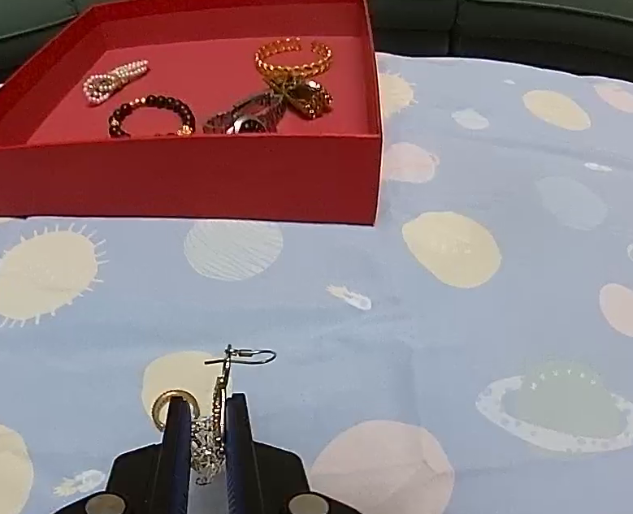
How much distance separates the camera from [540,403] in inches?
6.70

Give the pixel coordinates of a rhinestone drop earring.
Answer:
(218, 403)

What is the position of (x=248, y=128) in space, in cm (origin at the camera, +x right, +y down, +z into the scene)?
(-3.6, -7.2, 27.1)

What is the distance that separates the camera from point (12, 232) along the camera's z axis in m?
0.24

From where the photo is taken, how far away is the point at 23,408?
0.548ft

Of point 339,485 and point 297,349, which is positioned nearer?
point 339,485

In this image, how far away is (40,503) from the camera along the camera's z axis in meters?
0.14

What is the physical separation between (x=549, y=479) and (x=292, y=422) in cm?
9.6

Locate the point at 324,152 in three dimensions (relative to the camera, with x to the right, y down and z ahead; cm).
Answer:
(0.4, -4.4, 20.7)

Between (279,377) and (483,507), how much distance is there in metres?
0.09

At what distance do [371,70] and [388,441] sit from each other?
18.7cm

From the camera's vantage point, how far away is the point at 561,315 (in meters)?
0.20

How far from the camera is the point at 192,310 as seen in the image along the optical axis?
0.20 metres

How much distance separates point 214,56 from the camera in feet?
1.24

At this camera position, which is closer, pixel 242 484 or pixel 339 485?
pixel 242 484

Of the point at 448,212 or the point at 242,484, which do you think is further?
the point at 448,212

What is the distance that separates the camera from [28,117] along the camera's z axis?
30.3 cm

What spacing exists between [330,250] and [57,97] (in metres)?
0.26
